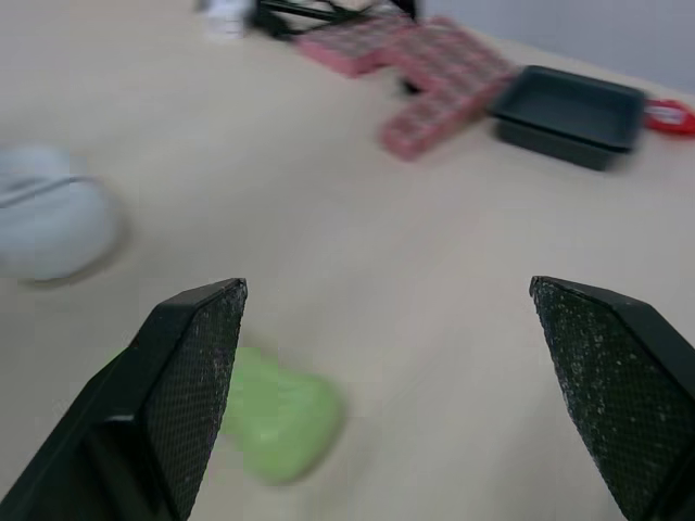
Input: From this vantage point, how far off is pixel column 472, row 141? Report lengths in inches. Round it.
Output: 15 in
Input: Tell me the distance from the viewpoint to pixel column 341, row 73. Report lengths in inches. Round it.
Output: 18 in
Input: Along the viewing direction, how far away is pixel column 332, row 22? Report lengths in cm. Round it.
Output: 51 cm
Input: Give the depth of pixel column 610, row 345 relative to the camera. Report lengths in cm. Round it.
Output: 7 cm
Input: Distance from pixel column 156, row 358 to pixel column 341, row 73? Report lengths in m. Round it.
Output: 0.45 m
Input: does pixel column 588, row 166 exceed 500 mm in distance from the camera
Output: no
